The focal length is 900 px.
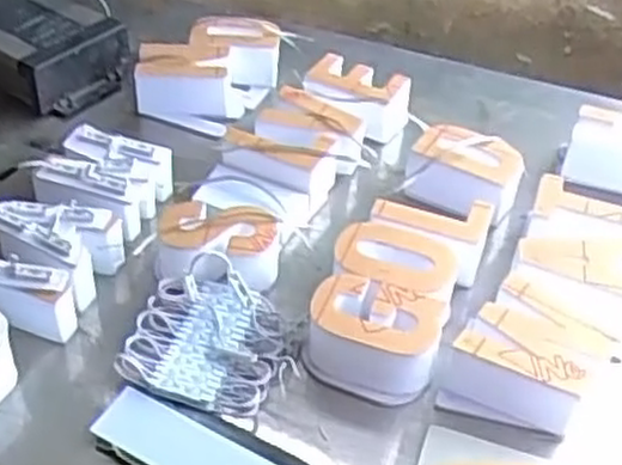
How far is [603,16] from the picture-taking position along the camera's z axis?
8.929 feet

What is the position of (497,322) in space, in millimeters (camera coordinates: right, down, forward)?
(121, 58, 594)

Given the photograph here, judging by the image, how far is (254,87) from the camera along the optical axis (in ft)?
2.770

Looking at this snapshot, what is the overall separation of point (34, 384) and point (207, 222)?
0.526 feet

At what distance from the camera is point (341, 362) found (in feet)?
1.979

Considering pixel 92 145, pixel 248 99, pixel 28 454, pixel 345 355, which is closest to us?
pixel 28 454

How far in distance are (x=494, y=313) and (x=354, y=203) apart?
189mm

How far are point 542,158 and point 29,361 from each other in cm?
49.5

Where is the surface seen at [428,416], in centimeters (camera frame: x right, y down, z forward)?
(7.6, 11.8, 58.6)

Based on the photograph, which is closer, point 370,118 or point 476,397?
point 476,397

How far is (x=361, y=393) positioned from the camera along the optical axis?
0.592 metres

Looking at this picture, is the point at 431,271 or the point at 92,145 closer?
the point at 431,271

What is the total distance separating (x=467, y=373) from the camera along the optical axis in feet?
1.974

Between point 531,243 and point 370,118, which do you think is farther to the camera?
point 370,118

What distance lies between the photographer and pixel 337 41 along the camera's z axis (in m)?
0.893

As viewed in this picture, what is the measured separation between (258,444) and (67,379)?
5.54 inches

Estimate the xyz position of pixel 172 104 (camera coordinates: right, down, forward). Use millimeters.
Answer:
(-123, -114, 799)

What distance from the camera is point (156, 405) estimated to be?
1.857ft

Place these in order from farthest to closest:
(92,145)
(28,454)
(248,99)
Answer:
1. (248,99)
2. (92,145)
3. (28,454)

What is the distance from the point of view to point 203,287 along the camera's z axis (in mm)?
632

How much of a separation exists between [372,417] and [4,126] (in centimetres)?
43.3

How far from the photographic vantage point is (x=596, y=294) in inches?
24.82

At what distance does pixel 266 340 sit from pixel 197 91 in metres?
0.275
